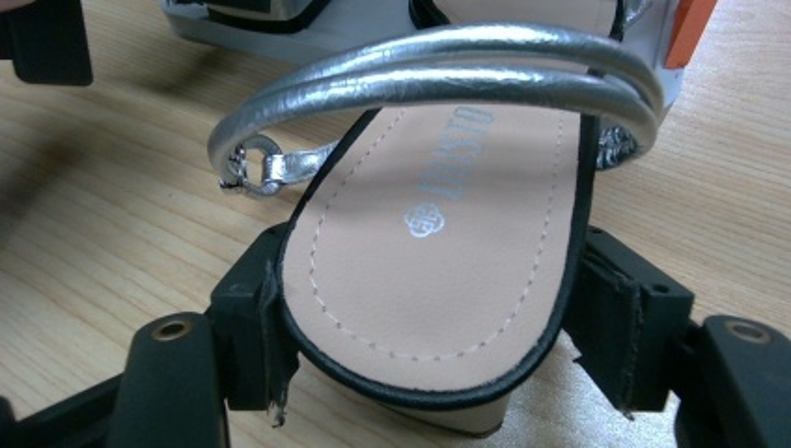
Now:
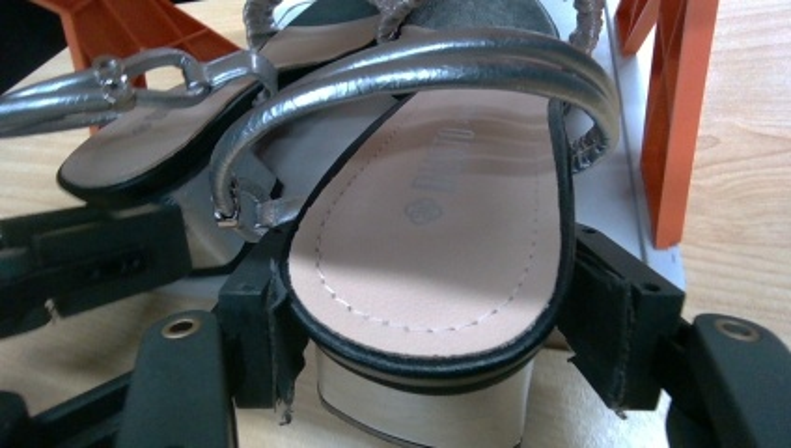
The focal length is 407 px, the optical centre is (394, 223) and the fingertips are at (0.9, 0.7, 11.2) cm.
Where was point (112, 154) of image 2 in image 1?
out of view
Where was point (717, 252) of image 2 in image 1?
[715, 94]
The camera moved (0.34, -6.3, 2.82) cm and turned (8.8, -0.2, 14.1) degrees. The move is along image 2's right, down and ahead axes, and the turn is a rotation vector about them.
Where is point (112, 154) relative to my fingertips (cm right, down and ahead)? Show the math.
Match in image 1: out of view, so can't triangulate
Depth by eye ≈ 13.4 cm
Right of the camera = (x - centre x) * depth / focal length = (112 - 394) * 13.4 / 407 = -9.3 cm
Down from the camera = (y - centre y) * depth / focal length = (154 - 223) * 13.4 / 407 = -2.3 cm
From the fingertips = (right, down, depth) - fingertips = (-9.3, -2.3, 13.4) - (0.9, 0.7, 11.2) = (-10.2, -3.0, 2.2) cm
Between the fingers? no
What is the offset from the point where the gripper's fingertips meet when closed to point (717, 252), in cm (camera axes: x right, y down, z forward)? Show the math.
Match in image 1: (715, 94)
Lens distortion: small
Corrected for the turn = (715, 94) rotated by (-8.8, 0.2, -14.1) degrees = (670, 89)
Disparity in y = 89 - 252 = -163 px
Pixels from centre = 89 - 223 = -134 px
Depth = (focal length * move down - pixels from centre * move ahead) / disparity = (407 * (-6.3) - (-134) * 2.82) / (-163) = (-2564.1 - (-377.88)) / (-163) = -2186.22 / (-163) = 13.4 cm
Right of the camera ≈ 10.8 cm
Down from the camera ≈ 1.0 cm
From the fingertips = (right, down, depth) - fingertips = (10.8, 1.0, 13.4) - (0.9, 0.7, 11.2) = (9.9, 0.3, 2.2) cm
Between the fingers? no
